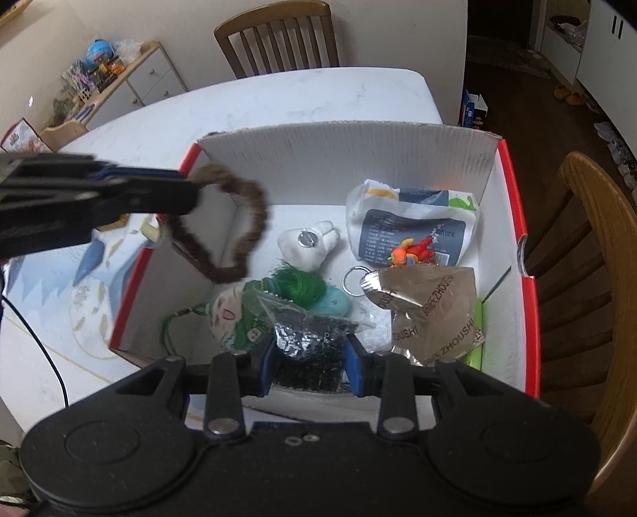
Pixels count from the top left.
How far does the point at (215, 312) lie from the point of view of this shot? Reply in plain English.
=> 24.5 cm or so.
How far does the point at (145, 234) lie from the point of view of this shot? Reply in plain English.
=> 34.5 cm or so.
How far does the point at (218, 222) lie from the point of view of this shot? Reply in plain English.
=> 30.7 cm or so.
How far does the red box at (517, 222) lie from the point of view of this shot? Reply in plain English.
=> 15.7 cm or so.
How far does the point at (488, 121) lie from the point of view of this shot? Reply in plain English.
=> 129.6 cm or so.
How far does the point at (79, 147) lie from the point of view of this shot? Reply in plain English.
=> 63.5 cm or so.
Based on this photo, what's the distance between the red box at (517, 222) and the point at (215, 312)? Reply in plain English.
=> Around 24.4 cm, point to point.
